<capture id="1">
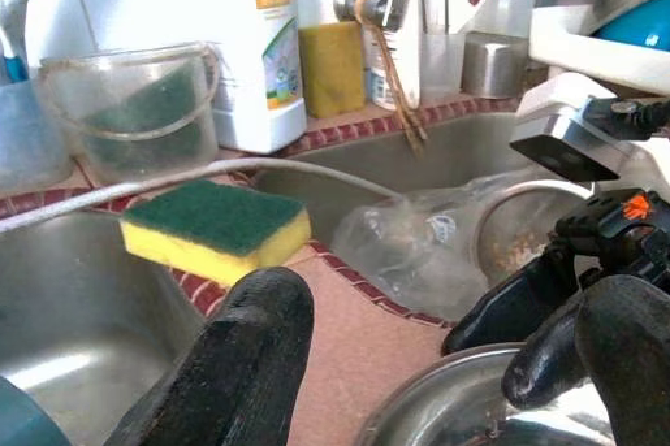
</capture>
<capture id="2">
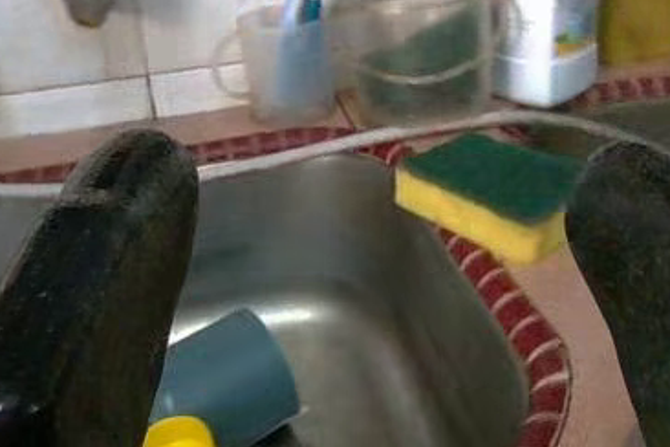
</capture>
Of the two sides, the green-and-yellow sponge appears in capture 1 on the left.
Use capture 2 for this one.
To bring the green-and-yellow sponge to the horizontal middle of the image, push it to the left.
